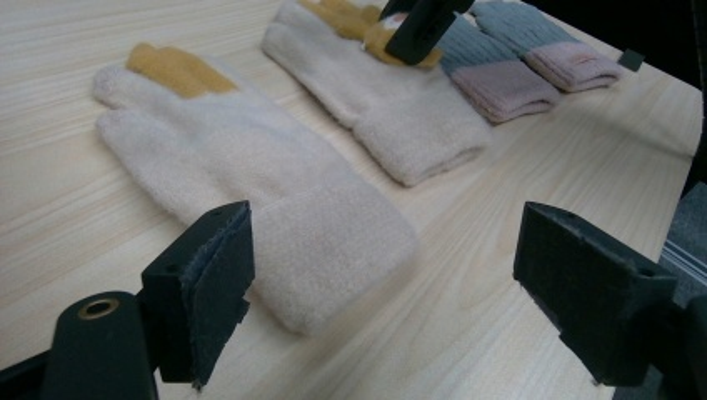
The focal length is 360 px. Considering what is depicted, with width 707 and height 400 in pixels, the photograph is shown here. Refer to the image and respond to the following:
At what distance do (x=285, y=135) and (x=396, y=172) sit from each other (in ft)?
0.206

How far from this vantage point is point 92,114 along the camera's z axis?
19.5 cm

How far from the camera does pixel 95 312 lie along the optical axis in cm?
6.1

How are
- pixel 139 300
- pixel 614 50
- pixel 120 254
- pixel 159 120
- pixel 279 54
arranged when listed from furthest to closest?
pixel 614 50 → pixel 279 54 → pixel 159 120 → pixel 120 254 → pixel 139 300

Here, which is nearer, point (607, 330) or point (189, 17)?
point (607, 330)

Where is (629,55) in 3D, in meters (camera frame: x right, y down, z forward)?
(0.293, -0.153, 0.381)

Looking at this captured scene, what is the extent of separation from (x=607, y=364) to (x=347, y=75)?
208 mm

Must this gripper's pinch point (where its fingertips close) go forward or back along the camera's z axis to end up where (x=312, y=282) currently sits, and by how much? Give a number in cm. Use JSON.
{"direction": "forward", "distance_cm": 2.2}

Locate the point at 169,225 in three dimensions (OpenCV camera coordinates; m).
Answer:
(-0.083, 0.012, 0.162)

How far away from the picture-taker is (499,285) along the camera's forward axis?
0.572ft

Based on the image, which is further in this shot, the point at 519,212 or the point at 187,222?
the point at 519,212

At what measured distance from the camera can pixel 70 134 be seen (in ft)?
0.602

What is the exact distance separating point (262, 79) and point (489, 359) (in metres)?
0.210

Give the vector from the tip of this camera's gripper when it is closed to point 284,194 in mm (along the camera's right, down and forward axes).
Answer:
(-40, -10, 48)

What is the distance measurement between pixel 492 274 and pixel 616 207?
0.373ft

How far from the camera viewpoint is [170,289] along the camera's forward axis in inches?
2.45

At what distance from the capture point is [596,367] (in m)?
0.072

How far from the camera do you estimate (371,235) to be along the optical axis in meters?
0.156

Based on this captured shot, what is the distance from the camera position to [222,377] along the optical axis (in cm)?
12.9

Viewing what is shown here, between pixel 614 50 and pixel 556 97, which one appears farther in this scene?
pixel 614 50

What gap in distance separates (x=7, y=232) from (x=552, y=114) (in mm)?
337

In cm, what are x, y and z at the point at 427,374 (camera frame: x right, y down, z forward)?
(2.9, 6.9, 14.2)

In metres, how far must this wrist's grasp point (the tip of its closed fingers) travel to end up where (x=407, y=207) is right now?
0.084

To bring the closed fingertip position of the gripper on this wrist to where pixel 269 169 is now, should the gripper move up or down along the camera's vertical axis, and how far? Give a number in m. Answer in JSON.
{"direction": "up", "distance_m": 0.022}

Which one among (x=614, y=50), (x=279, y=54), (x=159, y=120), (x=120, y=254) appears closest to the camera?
(x=120, y=254)

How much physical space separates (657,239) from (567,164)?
0.067 meters

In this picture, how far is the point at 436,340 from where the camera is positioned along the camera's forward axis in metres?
0.151
